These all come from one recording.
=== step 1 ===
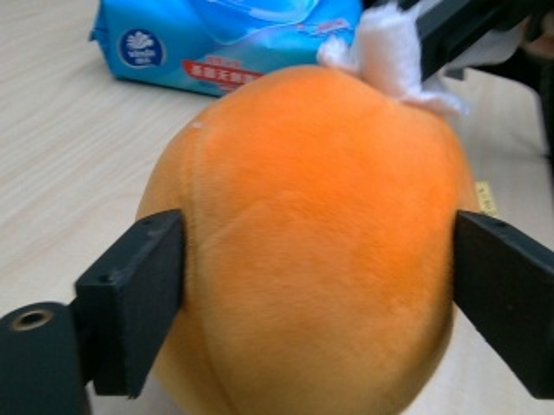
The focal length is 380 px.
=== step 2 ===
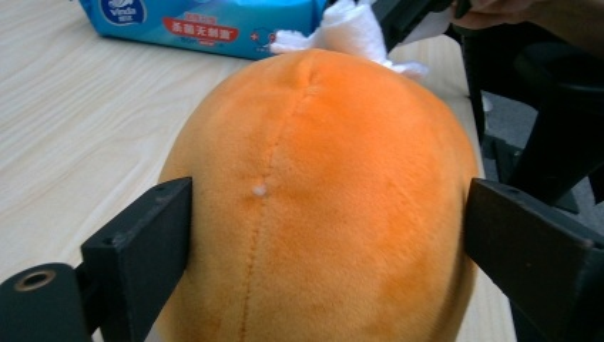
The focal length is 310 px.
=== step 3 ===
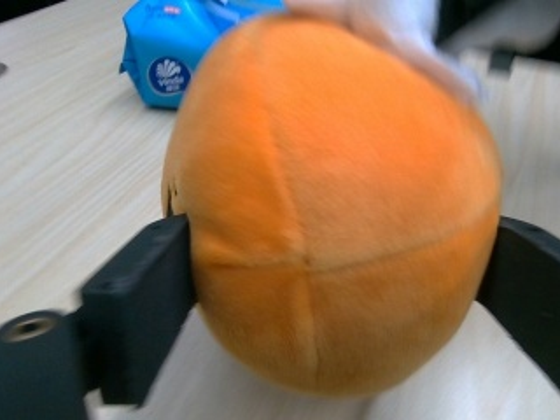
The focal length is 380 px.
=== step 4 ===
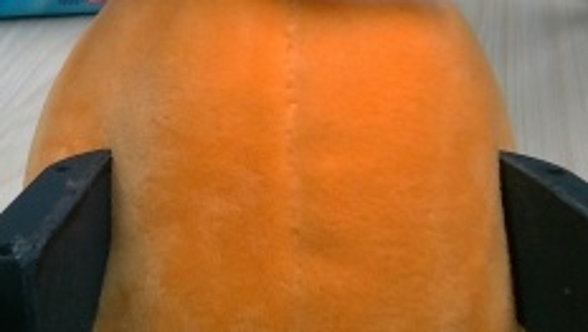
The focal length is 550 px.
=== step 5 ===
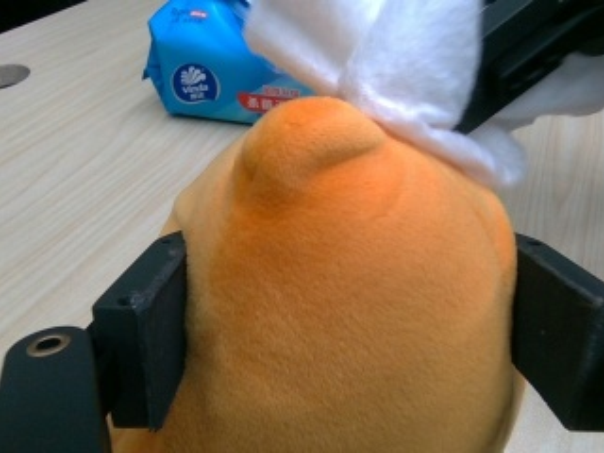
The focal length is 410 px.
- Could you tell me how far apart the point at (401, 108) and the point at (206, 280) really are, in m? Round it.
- Best guess: 0.05 m.
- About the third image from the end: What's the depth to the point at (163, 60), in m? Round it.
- I'd estimate 0.27 m.
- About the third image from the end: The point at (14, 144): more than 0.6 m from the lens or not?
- No.
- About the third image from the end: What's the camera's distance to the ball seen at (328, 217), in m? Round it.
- Looks like 0.07 m.
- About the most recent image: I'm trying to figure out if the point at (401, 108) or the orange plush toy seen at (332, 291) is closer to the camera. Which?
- The nearer one is the orange plush toy seen at (332, 291).
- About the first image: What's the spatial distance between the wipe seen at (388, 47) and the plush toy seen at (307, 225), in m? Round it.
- Roughly 0.08 m in a straight line.
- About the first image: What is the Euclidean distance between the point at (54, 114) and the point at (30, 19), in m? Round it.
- Estimated: 0.17 m.
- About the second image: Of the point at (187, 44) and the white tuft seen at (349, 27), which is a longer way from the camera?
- That's the point at (187, 44).
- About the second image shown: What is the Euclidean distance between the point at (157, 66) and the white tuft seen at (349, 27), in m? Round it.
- 0.20 m or so.
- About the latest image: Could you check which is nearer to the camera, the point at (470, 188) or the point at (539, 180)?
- the point at (470, 188)
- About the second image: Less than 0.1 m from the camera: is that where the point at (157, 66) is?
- No.
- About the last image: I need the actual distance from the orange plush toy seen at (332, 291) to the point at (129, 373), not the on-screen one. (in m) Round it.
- 0.04 m or so.
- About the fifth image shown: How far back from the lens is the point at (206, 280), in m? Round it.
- 0.08 m, roughly.
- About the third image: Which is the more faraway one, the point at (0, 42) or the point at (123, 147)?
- Looks like the point at (0, 42).
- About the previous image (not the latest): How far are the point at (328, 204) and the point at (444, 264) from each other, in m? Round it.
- Looks like 0.02 m.
